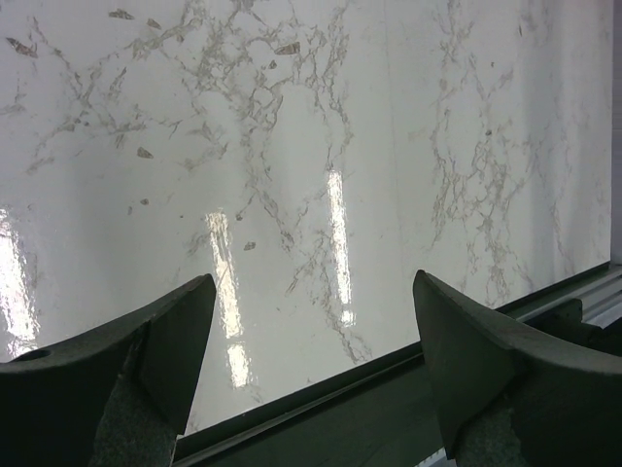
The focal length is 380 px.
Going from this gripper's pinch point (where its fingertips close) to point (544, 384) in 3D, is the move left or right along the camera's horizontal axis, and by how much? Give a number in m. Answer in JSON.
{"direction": "right", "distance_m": 0.040}

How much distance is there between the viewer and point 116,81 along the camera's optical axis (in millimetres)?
253

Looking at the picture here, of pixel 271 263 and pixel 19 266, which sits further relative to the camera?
pixel 271 263

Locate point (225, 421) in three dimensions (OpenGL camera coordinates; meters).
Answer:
(-0.074, -0.154, -0.311)

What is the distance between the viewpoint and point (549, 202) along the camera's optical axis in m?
0.556

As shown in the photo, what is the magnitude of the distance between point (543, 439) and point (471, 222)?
42.6cm

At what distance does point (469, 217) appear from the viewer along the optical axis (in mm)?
460

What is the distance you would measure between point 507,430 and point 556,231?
0.595m

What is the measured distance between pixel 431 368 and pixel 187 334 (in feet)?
0.264

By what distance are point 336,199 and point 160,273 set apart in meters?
0.165

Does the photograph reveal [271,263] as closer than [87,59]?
No

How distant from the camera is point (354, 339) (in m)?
0.377

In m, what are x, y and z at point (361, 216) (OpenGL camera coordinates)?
(0.044, 0.018, -0.371)

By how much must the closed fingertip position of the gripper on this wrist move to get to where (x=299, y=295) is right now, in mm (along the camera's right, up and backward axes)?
(-13, -35, -191)

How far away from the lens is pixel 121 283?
26.3cm

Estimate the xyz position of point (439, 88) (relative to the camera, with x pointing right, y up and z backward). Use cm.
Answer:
(13.6, 16.2, -41.7)

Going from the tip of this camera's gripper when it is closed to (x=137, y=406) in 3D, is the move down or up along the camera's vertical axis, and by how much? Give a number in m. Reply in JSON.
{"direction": "down", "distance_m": 0.020}

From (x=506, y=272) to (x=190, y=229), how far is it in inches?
16.57

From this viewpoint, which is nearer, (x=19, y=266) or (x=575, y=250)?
(x=19, y=266)

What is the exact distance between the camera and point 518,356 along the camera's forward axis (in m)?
0.072

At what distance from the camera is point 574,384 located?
56 mm

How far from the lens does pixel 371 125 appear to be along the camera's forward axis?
14.58 inches

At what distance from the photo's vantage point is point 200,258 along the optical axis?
0.954ft

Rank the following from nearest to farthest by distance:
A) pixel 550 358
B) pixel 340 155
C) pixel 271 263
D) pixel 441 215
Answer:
pixel 550 358, pixel 271 263, pixel 340 155, pixel 441 215

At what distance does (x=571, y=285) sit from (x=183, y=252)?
614 mm

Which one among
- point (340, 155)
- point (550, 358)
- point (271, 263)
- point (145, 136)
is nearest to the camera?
point (550, 358)

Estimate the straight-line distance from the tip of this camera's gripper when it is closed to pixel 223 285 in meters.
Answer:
0.170
